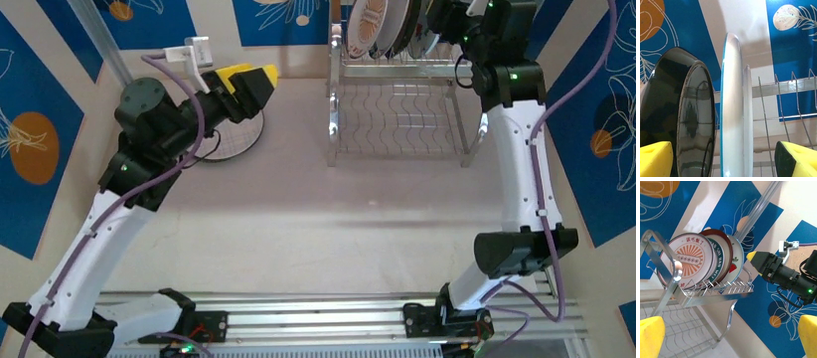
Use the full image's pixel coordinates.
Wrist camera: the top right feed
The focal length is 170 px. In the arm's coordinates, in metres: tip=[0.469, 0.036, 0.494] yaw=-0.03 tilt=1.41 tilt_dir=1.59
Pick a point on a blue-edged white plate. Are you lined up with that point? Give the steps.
Blue-edged white plate: at (731, 115)
Going straight down, the gripper lands at: (734, 172)
Offset right in the picture ≈ 0.005 m
Offset up in the picture ≈ 0.025 m
Picture right, in the arm's axes = (cos(yaw), sin(yaw)) = (cos(-0.03), sin(-0.03)) = (1.000, -0.030)
Picture up, in the arm's axes = (-sin(yaw), cos(yaw)) = (0.030, 1.000)
Move = offset right · picture right + offset up · picture up = 0.005 · (1.000, -0.030) + 0.025 · (0.030, 1.000) = (0.006, 0.025) m
New position = tip + move = (0.469, 0.036) + (0.006, 0.025) = (0.475, 0.061) m
Distance to move = √(0.006² + 0.025²) = 0.026 m
Lined up (within 0.02 m)? 0.026 ≥ 0.02, so no
